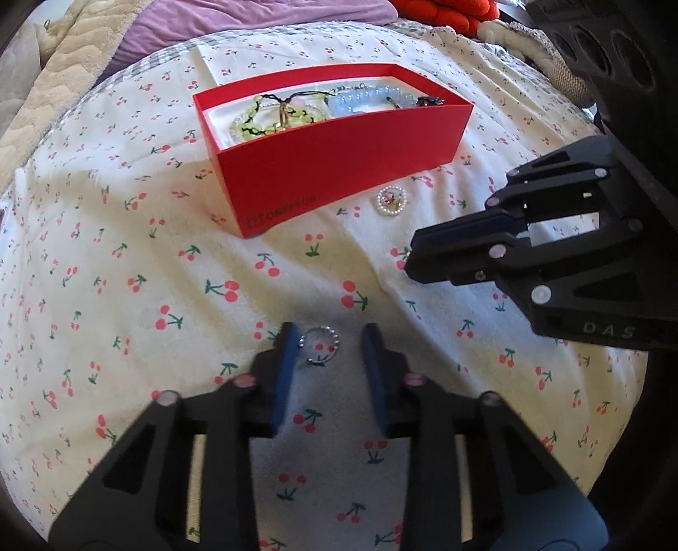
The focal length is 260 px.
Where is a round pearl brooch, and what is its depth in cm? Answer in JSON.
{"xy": [391, 200], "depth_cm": 15.8}
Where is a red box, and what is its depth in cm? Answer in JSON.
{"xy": [339, 161], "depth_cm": 13.0}
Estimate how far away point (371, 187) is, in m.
0.162
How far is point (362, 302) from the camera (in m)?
0.125
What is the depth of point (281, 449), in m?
0.088
